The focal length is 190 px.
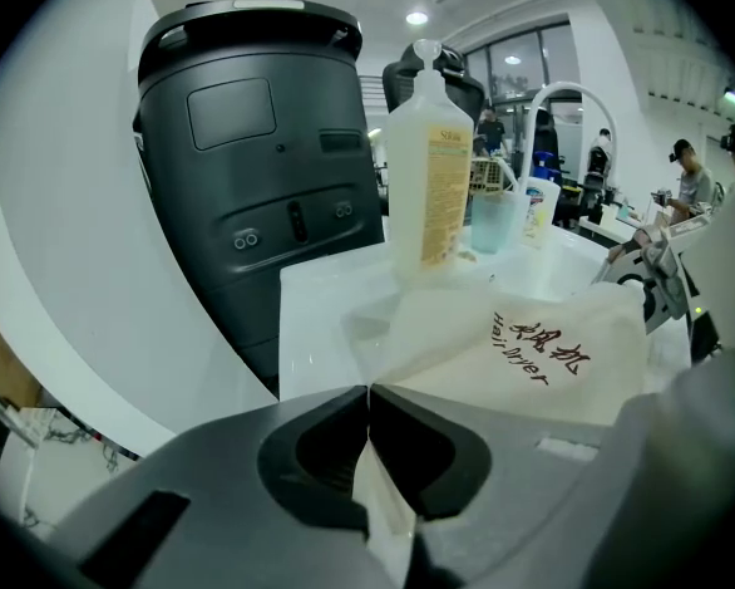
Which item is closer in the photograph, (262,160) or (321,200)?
(262,160)

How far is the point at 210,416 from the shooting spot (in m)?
0.22

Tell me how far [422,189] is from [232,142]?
0.34 meters

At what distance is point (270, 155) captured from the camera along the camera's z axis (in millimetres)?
288

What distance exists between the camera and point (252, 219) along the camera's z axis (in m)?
0.33

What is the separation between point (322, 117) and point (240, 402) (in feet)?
2.06

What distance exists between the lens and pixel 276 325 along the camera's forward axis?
17.82 inches

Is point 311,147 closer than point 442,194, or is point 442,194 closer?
point 442,194

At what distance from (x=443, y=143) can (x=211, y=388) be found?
487 millimetres

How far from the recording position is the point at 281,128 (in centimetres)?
27.4

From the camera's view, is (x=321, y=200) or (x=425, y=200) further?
(x=321, y=200)

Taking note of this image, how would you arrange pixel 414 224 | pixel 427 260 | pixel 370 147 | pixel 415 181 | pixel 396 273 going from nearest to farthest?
1. pixel 415 181
2. pixel 414 224
3. pixel 427 260
4. pixel 396 273
5. pixel 370 147

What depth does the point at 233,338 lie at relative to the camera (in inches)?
16.12

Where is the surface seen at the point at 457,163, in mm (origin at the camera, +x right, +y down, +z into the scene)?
(104, -151, 180)

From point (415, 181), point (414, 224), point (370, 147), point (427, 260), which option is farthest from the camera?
point (370, 147)

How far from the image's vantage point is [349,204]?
16.97 inches

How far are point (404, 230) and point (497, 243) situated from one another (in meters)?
0.21

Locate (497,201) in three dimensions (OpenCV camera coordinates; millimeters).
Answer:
(235, -167, 282)

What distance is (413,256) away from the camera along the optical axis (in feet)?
0.80

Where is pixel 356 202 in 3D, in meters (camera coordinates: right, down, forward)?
(-0.027, -0.228, 0.442)

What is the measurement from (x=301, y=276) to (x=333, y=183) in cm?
25.0

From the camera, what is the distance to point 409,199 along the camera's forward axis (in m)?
0.20

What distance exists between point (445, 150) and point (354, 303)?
20.8cm
